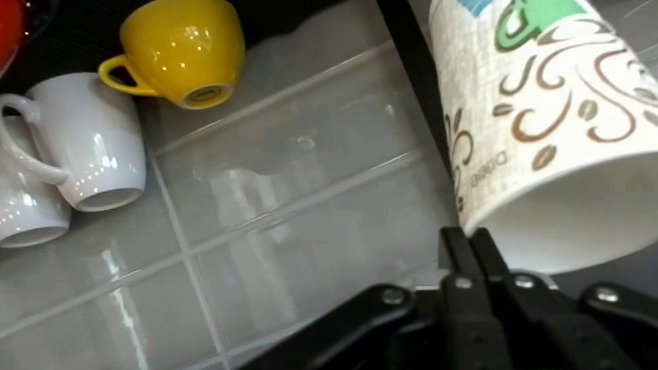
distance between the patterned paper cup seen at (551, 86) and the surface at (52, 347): 54.7 centimeters
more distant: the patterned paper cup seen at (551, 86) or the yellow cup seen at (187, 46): the yellow cup
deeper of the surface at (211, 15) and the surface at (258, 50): the surface at (258, 50)
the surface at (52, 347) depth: 52.9 centimeters
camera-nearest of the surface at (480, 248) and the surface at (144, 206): the surface at (480, 248)
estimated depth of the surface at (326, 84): 47.1 centimeters
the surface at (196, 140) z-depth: 50.1 centimeters
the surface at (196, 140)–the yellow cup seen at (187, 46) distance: 12.9 centimeters
